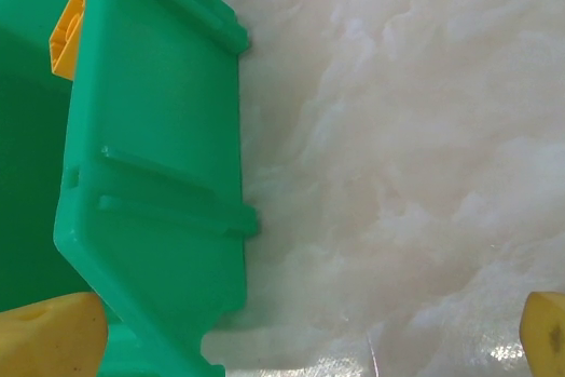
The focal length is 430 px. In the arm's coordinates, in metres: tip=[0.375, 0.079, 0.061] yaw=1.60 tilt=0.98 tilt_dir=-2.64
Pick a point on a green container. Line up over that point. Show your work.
Green container: pixel (150, 221)
Where the gripper would land: (404, 316)
Gap right in the image ≈ -0.055 m
Gap up in the image ≈ 0.027 m
Image right, in the arm's axes = (cos(yaw), sin(yaw)) = (cos(1.60), sin(1.60)) = (-0.029, 1.000)
Image up, in the arm's axes = (-sin(yaw), cos(yaw)) = (-1.000, -0.029)
Move = gap right * image right + gap up * image up = -0.055 * (-0.029, 1.000) + 0.027 * (-1.000, -0.029) = (-0.025, -0.056) m
New position = tip + move = (0.375, 0.079) + (-0.025, -0.056) = (0.350, 0.023) m
Length of the move = sqrt((-0.025)^2 + (-0.056)^2) = 0.061 m
Lined up already (within 0.02 m)? 0.061 >= 0.02, so no
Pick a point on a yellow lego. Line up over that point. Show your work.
Yellow lego: pixel (66, 36)
Where the gripper would land: (404, 316)
Gap right in the image ≈ -0.114 m
Gap up in the image ≈ 0.112 m
Image right, in the arm's axes = (cos(yaw), sin(yaw)) = (cos(1.60), sin(1.60)) = (-0.029, 1.000)
Image up, in the arm's axes = (-sin(yaw), cos(yaw)) = (-1.000, -0.029)
Move = gap right * image right + gap up * image up = -0.114 * (-0.029, 1.000) + 0.112 * (-1.000, -0.029) = (-0.109, -0.117) m
New position = tip + move = (0.375, 0.079) + (-0.109, -0.117) = (0.266, -0.038) m
Length of the move = sqrt((-0.109)^2 + (-0.117)^2) = 0.160 m
Lined up already (within 0.02 m)? 0.160 >= 0.02, so no
